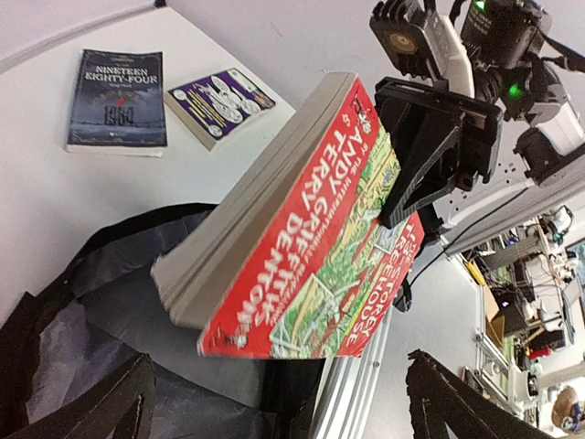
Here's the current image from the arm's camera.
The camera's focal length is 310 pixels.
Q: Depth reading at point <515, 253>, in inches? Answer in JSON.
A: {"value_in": 98.1}
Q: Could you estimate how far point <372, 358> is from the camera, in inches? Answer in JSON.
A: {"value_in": 19.2}
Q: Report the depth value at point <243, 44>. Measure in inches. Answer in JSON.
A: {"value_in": 26.1}
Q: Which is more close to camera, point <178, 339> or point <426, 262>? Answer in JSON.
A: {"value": "point <178, 339>"}
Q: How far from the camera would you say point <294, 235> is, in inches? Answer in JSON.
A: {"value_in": 5.1}
